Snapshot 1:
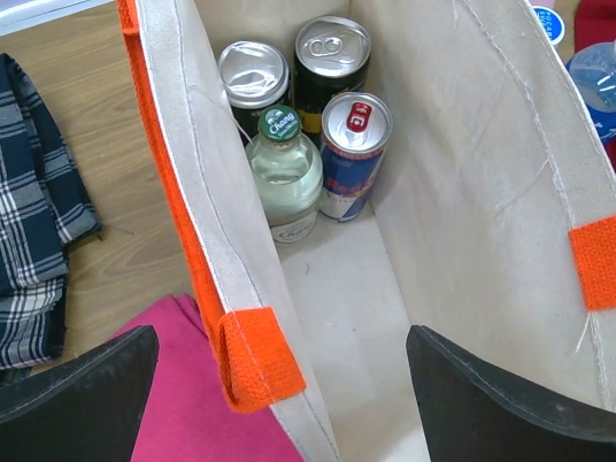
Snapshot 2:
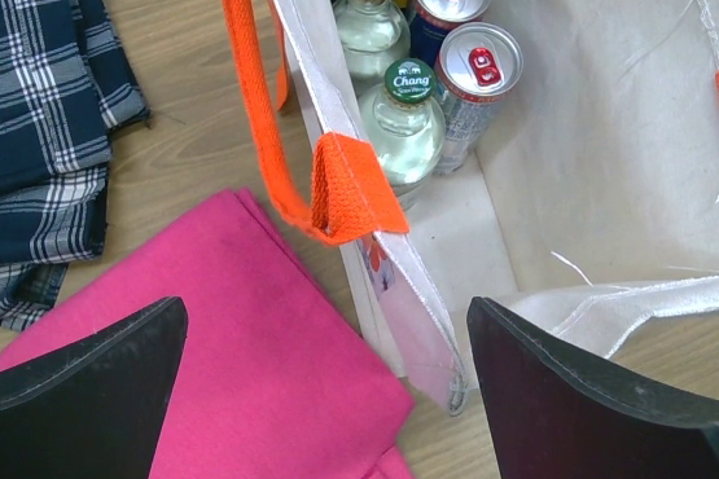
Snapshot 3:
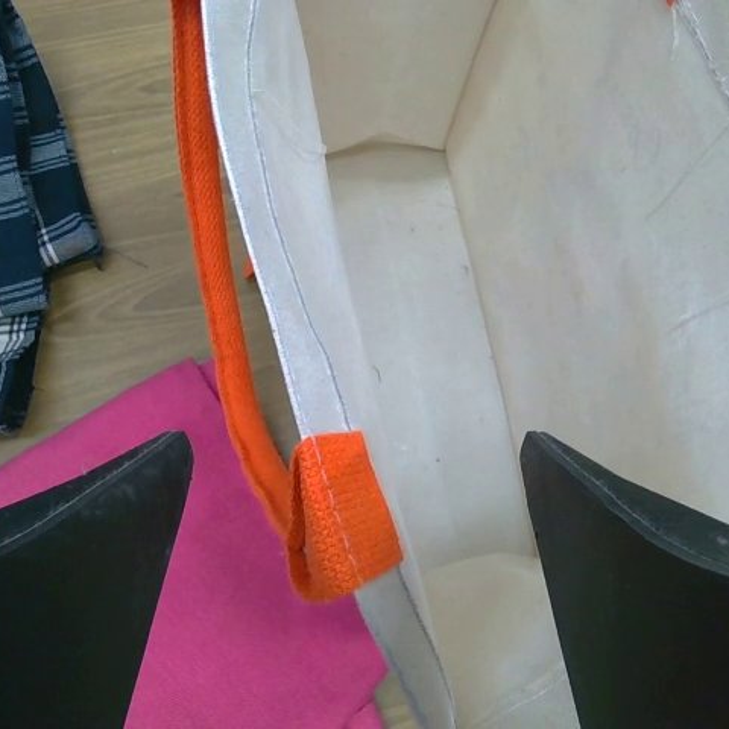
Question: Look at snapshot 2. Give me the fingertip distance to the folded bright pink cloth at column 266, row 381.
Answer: 237 mm

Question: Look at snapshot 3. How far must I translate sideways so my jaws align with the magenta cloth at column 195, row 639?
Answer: left 97 mm

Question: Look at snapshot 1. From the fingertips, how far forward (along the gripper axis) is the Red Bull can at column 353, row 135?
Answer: 206 mm

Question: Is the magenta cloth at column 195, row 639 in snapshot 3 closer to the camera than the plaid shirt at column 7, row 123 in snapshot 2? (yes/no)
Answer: yes

